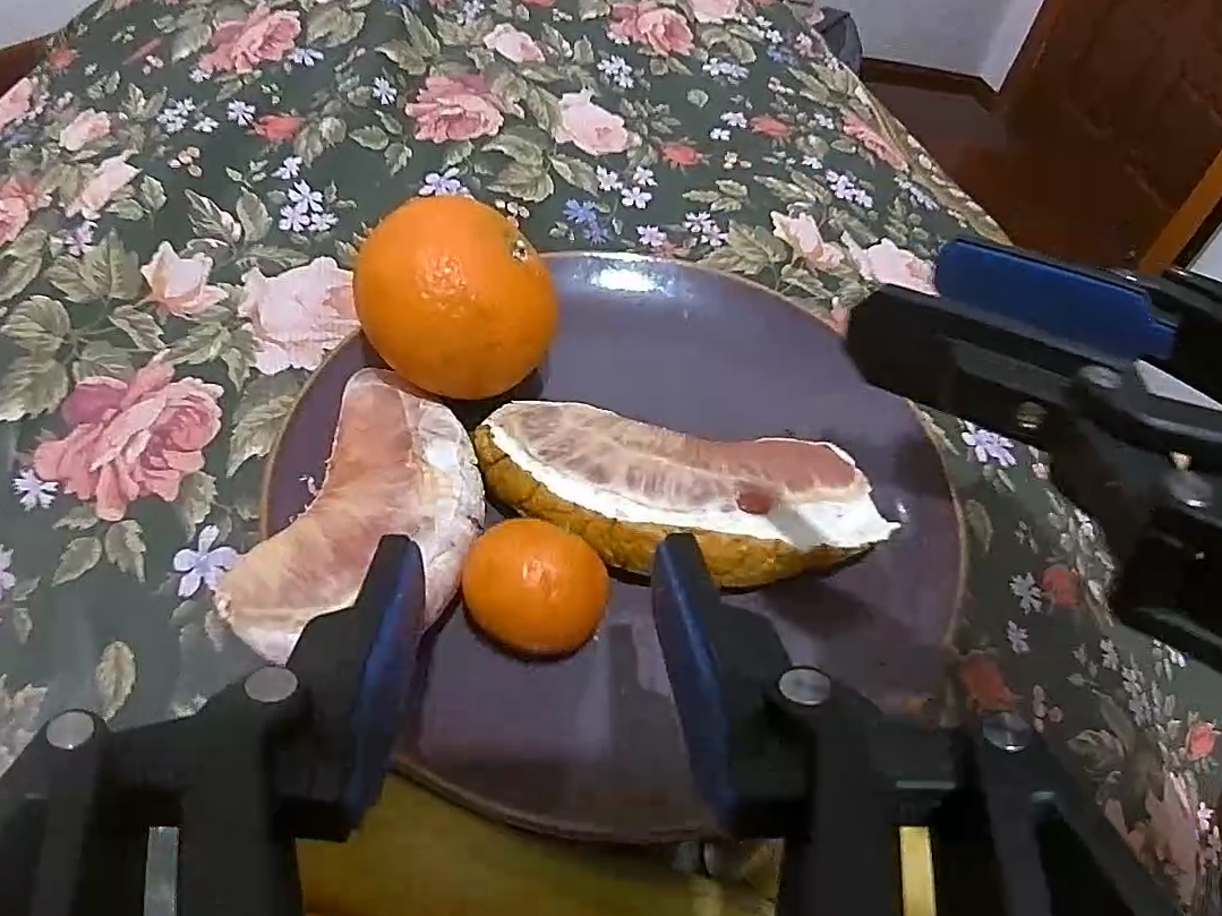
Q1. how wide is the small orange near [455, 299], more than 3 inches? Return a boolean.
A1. False

